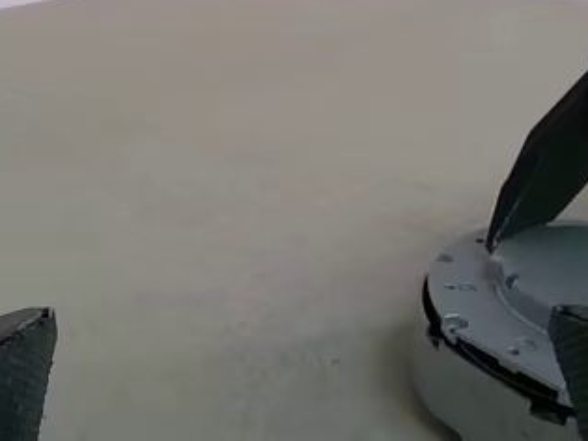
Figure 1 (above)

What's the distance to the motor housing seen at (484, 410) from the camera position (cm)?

18.6

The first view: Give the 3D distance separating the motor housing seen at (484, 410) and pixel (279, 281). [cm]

10.8

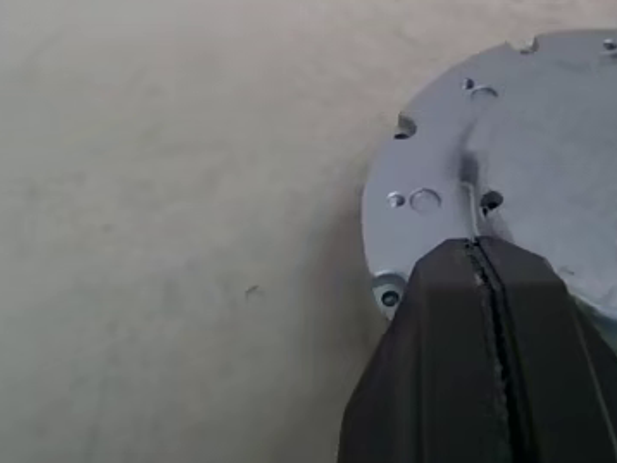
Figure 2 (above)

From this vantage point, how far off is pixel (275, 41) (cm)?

20.9

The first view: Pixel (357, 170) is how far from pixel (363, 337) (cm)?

13.2

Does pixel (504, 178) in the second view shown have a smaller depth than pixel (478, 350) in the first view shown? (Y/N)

Y

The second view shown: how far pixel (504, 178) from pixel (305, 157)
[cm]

7.0

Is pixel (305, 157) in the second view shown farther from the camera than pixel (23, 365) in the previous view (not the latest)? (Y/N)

Y

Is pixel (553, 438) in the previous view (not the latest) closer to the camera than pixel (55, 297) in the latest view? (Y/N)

N

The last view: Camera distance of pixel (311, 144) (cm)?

17.7

